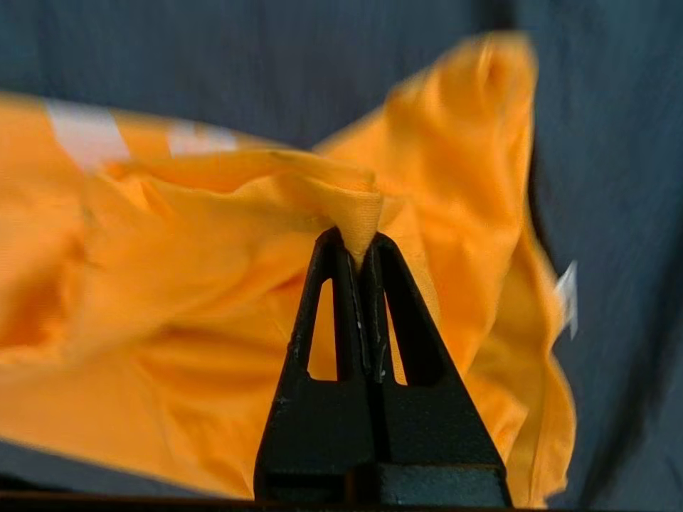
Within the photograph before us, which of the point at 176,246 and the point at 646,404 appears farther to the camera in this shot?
the point at 646,404

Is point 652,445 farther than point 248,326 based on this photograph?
Yes

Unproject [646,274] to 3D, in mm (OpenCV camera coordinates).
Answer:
(127, 8, 198)

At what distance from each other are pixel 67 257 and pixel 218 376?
0.245 ft

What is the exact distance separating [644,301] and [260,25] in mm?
195

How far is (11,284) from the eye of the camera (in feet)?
0.557

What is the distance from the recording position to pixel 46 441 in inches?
7.71

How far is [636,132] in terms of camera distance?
0.186 m

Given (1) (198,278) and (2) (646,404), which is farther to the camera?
(2) (646,404)

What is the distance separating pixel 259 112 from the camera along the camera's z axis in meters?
0.183

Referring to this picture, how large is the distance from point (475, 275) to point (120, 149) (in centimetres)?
13.9

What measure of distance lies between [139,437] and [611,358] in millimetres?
208

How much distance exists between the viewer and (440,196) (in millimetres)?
165

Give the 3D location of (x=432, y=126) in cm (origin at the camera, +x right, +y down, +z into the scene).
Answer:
(3.1, -4.5, 16.2)

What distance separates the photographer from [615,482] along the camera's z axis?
227mm

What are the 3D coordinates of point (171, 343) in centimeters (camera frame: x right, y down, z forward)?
(-6.7, 3.5, 17.8)

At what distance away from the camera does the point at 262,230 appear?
15.4cm

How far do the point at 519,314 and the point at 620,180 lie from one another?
0.069 metres

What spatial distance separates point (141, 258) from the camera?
0.164 metres

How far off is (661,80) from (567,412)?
0.441ft

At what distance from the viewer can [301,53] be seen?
179 millimetres
